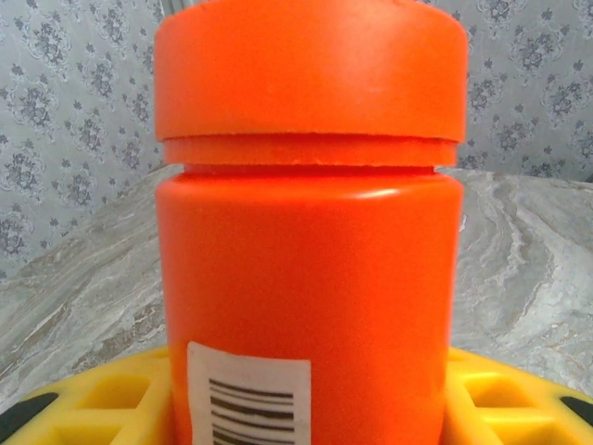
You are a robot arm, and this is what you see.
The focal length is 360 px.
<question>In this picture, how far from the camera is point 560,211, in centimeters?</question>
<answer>That's 48.1 cm.</answer>
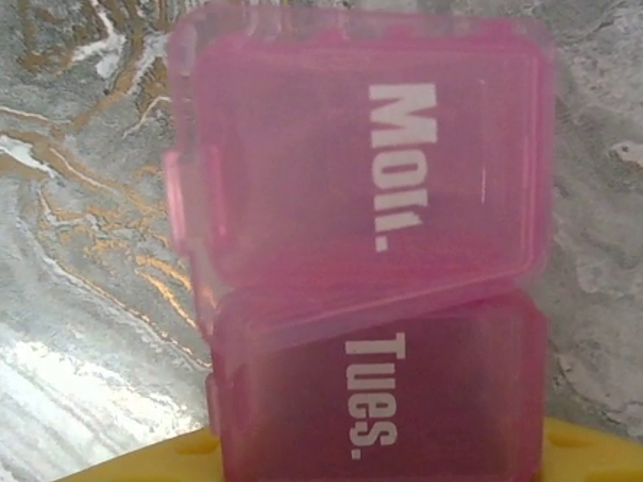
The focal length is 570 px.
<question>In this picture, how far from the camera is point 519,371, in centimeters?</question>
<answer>That's 6.4 cm.</answer>
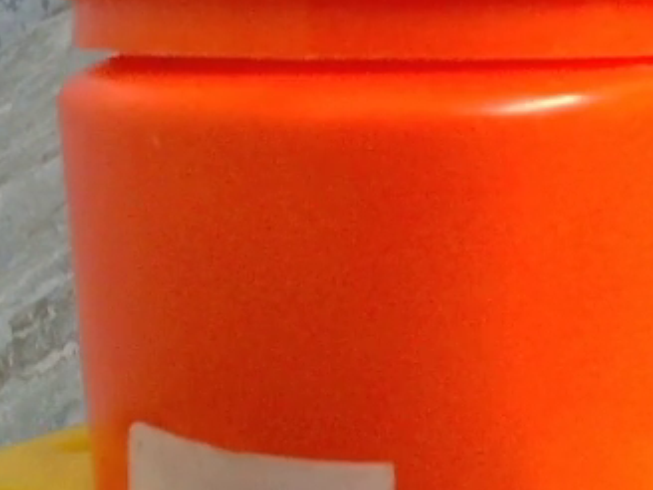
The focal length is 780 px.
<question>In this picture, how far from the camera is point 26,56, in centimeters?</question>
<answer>That's 60.4 cm.</answer>
